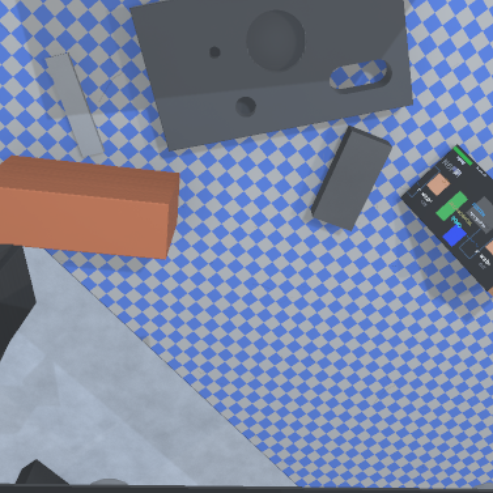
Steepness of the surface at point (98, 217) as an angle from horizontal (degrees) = 0
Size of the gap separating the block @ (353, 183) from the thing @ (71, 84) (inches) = 6
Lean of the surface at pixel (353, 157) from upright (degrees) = 90
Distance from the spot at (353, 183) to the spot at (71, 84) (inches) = 8
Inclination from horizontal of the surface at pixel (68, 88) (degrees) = 0
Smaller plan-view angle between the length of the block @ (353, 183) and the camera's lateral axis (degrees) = 69
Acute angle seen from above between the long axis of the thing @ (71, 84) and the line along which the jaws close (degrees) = 78
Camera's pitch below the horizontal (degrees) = 64
